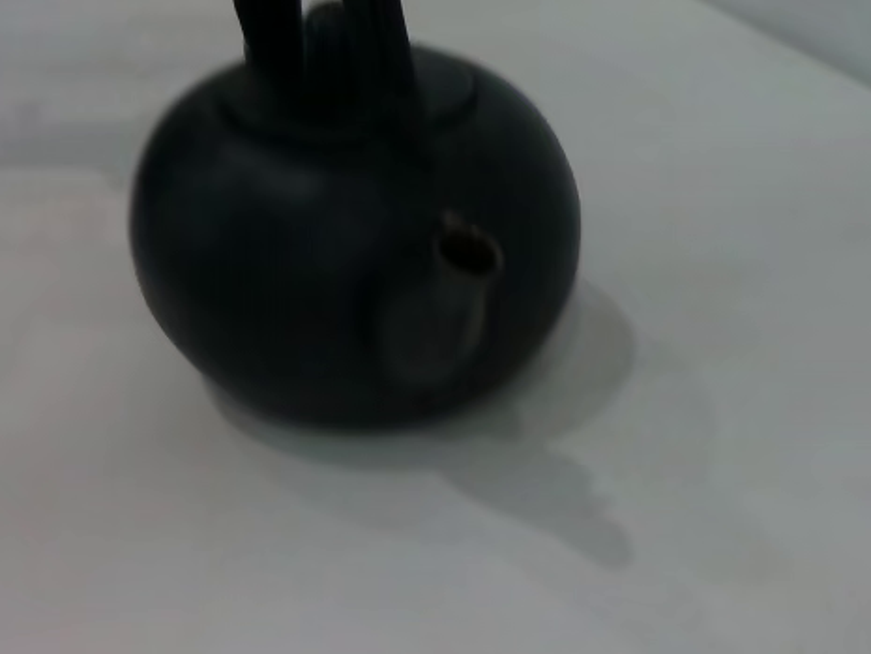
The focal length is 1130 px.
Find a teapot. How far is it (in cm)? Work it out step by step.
Pixel: (317, 267)
Endpoints: (168, 112), (553, 322)
Apparent size = √((553 - 168)² + (322 - 112)²) = 439 px
Real size ≈ 12.3 cm
Distance = focal length × real size / apparent size = 1130 × 12.3 / 439 = 31.7 cm
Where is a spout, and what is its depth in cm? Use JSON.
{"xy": [448, 295], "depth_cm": 25.2}
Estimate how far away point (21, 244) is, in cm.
42.9
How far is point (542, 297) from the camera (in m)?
0.325
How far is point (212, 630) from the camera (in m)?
0.280
